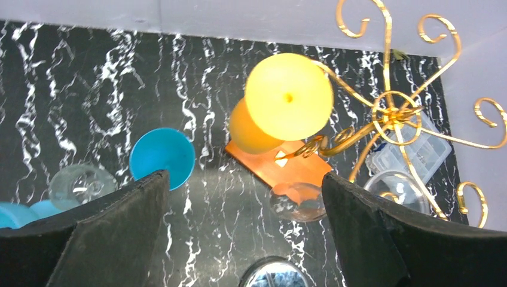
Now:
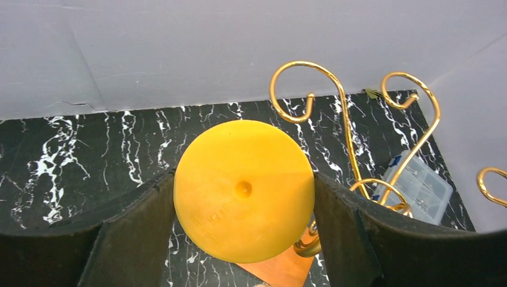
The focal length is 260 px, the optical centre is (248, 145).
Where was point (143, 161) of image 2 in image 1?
[190, 81]
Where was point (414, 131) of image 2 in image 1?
[429, 96]
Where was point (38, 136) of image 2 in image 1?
[103, 45]
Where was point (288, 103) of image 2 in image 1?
[320, 51]
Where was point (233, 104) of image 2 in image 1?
[271, 44]
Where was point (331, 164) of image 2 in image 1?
[349, 111]
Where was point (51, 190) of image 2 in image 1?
[113, 93]
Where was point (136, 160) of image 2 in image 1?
[183, 79]
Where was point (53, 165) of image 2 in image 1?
[115, 72]
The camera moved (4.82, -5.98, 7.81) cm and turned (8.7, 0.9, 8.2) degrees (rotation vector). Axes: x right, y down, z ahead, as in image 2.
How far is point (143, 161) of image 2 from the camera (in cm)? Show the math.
Same point in image 1: (190, 81)
Lens distortion: small
Without the rotation = (190, 81) rotated by (-8.7, -0.9, -8.2) degrees = (181, 130)
Disparity in x = 181 - 143 = 38 px
Pixels from centre = 181 - 248 = -67 px
Depth = (focal length * move right - pixels from centre * move ahead) / disparity = (260 * 4.82 - (-67) * 7.81) / 38 = (1253.2 - (-523.27)) / 38 = 1776.47 / 38 = 46.7 cm
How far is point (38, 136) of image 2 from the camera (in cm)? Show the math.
Same point in image 1: (103, 45)
Lens distortion: small
Without the rotation = (103, 45) rotated by (-8.7, -0.9, -8.2) degrees = (94, 108)
Disparity in x = 94 - 38 = 56 px
Pixels from centre = 94 - 248 = -154 px
Depth = (focal length * move right - pixels from centre * move ahead) / disparity = (260 * 4.82 - (-154) * 7.81) / 56 = (1253.2 - (-1202.74)) / 56 = 2455.94 / 56 = 43.9 cm
